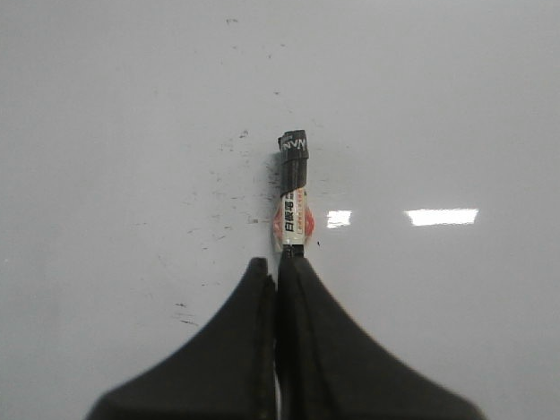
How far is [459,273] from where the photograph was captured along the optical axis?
0.323m

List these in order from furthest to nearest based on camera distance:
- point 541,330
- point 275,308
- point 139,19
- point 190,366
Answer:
point 139,19 → point 541,330 → point 275,308 → point 190,366

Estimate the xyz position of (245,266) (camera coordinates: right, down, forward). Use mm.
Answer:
(-25, 42, 327)

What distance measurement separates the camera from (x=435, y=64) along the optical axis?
0.332m

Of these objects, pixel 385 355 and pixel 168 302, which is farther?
pixel 168 302

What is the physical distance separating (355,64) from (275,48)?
0.063 m

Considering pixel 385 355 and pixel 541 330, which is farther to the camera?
pixel 541 330

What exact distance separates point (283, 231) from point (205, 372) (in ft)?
0.789

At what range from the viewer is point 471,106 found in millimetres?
329

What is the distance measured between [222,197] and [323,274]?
3.73 inches

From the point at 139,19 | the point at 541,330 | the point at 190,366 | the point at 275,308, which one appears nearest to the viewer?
the point at 190,366

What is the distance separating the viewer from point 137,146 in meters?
0.336

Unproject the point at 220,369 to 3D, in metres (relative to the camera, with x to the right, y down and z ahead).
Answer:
(-0.009, 0.023, 0.066)

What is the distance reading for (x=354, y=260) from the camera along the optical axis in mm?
326

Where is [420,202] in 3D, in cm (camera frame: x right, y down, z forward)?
(10.4, -0.5, 32.6)

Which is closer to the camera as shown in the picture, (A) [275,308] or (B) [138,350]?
(A) [275,308]

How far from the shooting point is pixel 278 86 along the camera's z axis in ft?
1.101

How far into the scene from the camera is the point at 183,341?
1.069 feet

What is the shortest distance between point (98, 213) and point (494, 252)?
11.56 inches

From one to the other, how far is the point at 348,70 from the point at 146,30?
6.37 inches

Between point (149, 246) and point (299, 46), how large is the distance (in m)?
0.192

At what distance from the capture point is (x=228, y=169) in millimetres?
332

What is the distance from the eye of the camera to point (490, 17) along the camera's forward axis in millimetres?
333
